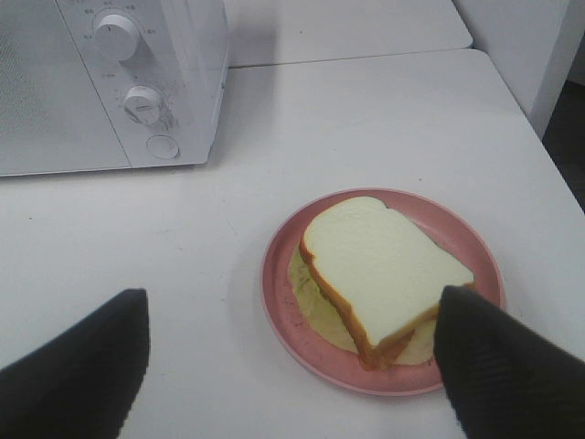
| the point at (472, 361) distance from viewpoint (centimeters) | 10.2 |
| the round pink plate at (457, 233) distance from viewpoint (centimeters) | 43.6 |
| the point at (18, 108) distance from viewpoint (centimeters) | 49.1 |
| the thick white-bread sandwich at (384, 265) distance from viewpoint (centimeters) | 38.3 |
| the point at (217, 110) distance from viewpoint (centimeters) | 60.0 |
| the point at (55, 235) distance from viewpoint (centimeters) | 51.2 |
